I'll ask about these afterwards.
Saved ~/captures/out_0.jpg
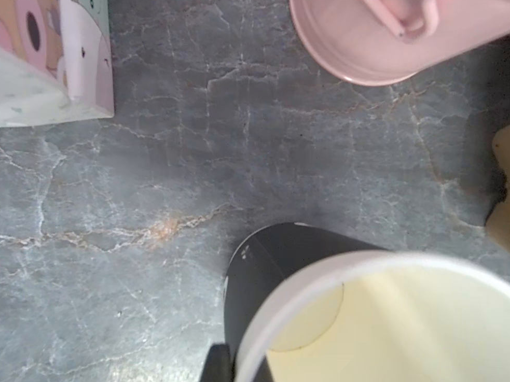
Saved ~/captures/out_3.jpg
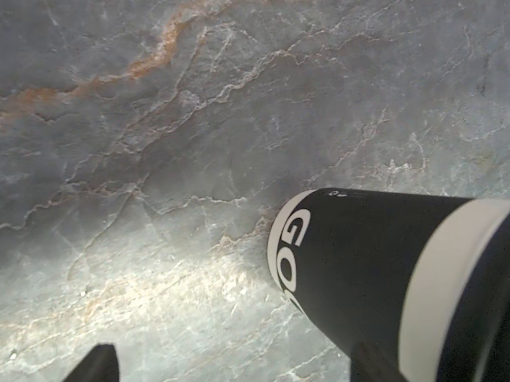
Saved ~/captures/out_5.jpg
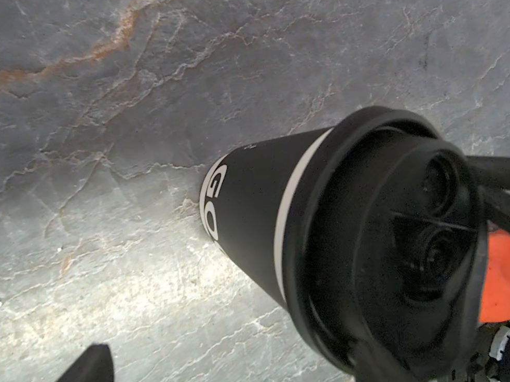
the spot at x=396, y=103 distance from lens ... 28.8 centimeters
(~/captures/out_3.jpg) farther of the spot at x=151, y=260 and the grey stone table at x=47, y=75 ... the spot at x=151, y=260
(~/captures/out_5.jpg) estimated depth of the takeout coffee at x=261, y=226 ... 12.8 centimeters
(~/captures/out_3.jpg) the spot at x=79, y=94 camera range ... 13.9 centimeters
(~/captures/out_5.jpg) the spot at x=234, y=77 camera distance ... 21.1 centimeters
